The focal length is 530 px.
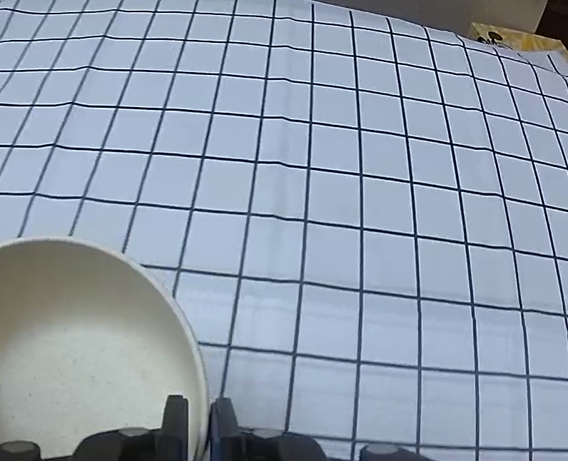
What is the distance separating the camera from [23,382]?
0.161 meters

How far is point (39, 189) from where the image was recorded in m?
0.346

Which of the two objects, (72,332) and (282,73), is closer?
(72,332)

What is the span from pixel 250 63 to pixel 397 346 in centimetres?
26.3

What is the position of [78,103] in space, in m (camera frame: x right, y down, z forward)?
(-0.162, -0.106, 0.398)

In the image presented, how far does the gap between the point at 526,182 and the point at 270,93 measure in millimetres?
216

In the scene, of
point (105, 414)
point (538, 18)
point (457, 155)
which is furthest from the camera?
point (538, 18)

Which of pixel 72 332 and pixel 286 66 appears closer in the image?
pixel 72 332

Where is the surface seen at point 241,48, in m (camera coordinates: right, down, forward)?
(-0.033, -0.160, 0.448)

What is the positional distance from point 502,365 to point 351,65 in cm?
27.7

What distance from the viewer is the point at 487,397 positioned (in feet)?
0.960

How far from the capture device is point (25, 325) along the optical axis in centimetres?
16.4

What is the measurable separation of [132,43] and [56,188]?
0.564ft

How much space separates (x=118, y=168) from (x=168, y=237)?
7.1 centimetres

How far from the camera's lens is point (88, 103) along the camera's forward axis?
0.397m

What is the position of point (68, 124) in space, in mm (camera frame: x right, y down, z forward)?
(-164, -85, 383)

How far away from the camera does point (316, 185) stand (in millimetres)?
367

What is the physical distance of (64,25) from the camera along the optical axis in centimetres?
46.0

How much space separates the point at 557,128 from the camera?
0.440 meters

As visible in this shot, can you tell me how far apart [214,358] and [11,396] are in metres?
0.144

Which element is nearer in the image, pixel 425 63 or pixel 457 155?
pixel 457 155

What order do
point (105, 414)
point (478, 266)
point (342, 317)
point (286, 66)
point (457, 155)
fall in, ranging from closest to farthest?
point (105, 414) → point (342, 317) → point (478, 266) → point (457, 155) → point (286, 66)

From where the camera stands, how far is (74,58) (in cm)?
43.1
